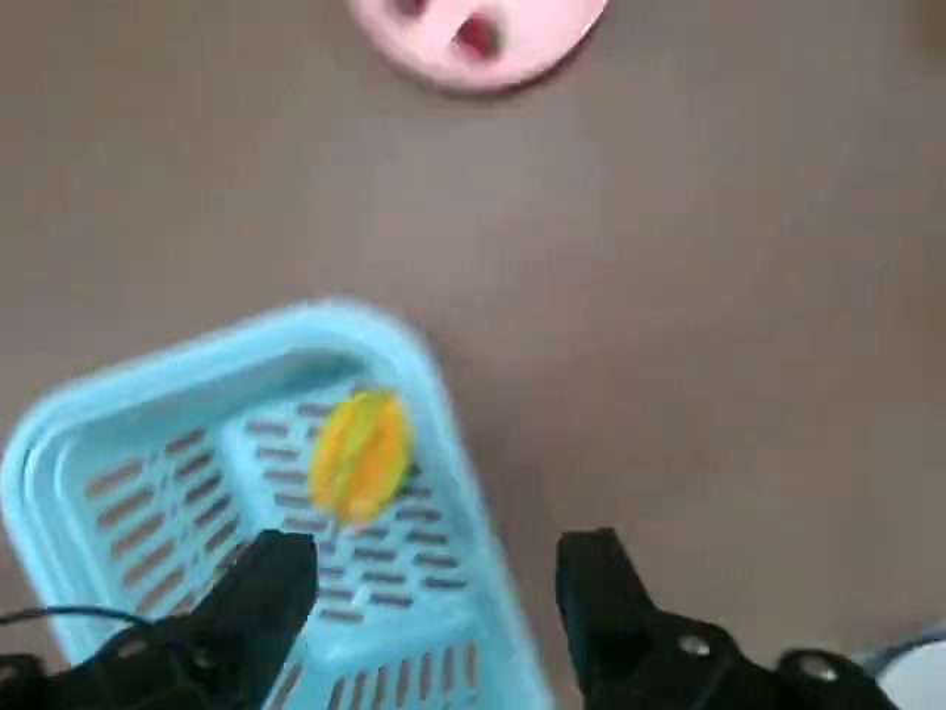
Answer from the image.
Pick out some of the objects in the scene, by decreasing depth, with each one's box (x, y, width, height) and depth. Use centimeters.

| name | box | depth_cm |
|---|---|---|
| pink plate | [347, 0, 261, 92] | 41.7 |
| light blue plastic basket | [0, 302, 553, 408] | 35.1 |

